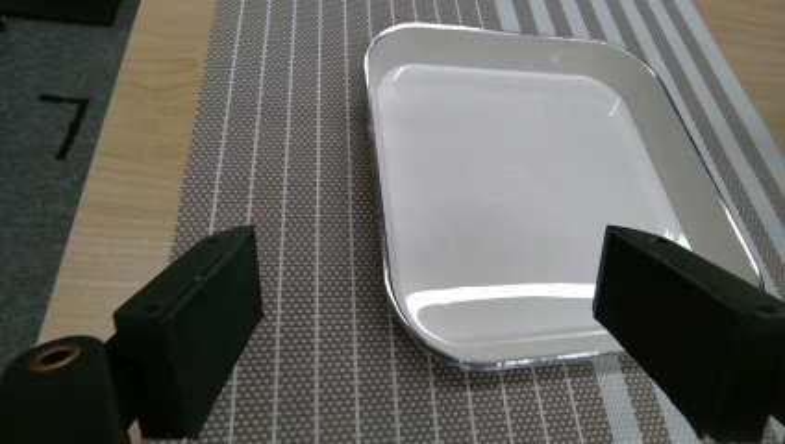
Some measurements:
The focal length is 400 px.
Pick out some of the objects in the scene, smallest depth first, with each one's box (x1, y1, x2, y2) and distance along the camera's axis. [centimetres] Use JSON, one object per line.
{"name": "gray striped placemat", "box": [172, 0, 785, 442], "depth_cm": 16.5}
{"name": "white rectangular tray", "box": [365, 24, 757, 368], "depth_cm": 18.2}

